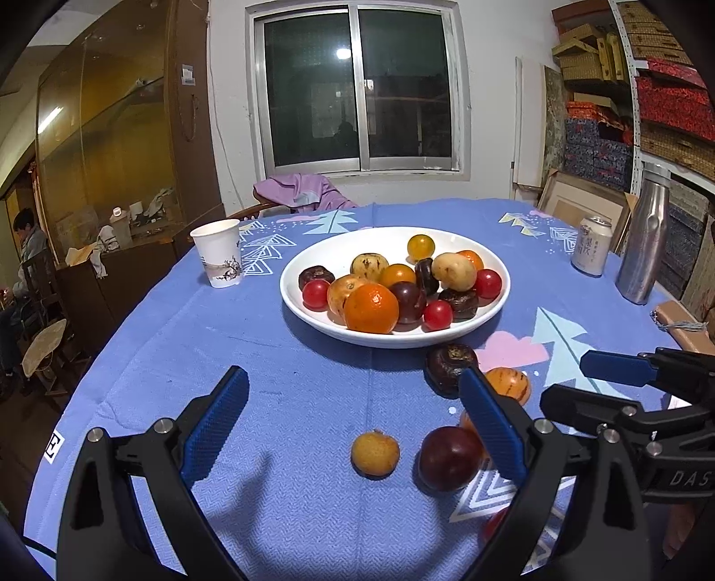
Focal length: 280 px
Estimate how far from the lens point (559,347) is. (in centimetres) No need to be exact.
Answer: Around 21 centimetres
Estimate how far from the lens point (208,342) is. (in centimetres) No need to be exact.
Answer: Around 26 centimetres
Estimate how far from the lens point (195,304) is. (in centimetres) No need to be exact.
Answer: Around 32 centimetres
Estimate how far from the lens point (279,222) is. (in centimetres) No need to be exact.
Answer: Around 58 centimetres
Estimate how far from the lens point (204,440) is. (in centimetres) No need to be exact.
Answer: Around 7 centimetres
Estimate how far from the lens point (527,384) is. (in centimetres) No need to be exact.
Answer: Around 15 centimetres
